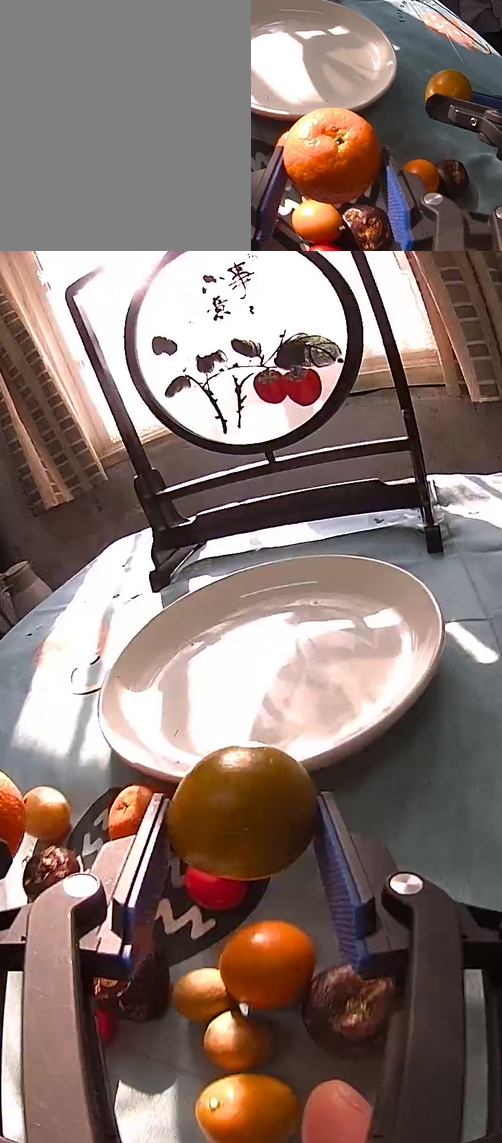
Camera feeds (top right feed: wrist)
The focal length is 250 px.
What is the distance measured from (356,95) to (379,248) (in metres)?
0.171

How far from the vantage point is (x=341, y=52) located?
33.3cm

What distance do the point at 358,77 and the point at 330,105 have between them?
0.216ft

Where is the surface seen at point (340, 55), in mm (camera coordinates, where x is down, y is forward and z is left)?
(-97, 330, 49)

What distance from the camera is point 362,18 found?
1.188 feet

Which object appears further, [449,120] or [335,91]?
[335,91]

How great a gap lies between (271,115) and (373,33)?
0.217 meters

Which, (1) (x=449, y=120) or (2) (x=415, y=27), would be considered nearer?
(1) (x=449, y=120)

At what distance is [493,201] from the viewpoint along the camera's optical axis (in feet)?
0.843

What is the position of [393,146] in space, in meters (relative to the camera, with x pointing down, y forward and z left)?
(0.023, 0.269, -0.018)

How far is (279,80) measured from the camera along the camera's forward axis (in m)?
0.265

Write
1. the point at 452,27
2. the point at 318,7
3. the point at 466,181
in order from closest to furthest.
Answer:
the point at 466,181, the point at 318,7, the point at 452,27

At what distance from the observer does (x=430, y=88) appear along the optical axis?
18.4 cm

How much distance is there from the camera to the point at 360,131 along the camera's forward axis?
11.2cm

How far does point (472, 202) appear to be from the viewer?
25.1cm

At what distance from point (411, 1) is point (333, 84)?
1.164 feet

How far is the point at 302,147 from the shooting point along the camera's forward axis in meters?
0.103

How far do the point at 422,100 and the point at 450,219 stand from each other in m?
0.264

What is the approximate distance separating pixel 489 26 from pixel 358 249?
1073 millimetres

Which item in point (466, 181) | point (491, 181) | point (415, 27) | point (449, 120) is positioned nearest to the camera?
point (449, 120)

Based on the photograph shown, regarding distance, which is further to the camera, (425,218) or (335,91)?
(335,91)

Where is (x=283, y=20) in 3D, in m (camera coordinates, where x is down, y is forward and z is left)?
(-0.160, 0.336, 0.140)

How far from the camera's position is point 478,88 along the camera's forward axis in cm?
37.9
